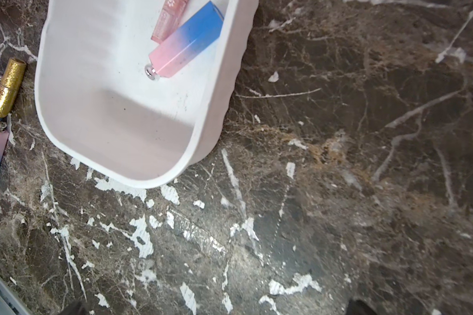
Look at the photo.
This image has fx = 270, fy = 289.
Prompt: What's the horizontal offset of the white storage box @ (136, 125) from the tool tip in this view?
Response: From here, 7.9 cm to the left.

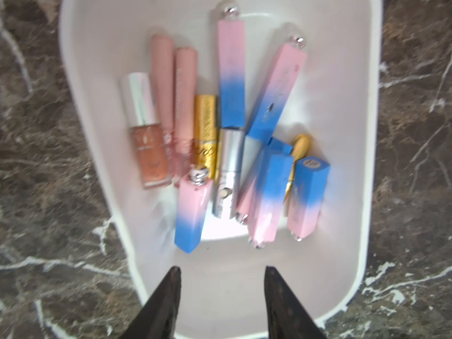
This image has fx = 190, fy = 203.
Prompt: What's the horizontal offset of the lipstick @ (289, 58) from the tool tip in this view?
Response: From here, 5.0 cm to the right.

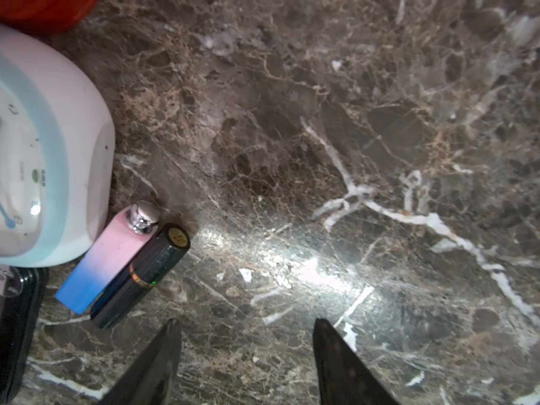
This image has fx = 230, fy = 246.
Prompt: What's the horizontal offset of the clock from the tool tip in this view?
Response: From here, 9.0 cm to the left.

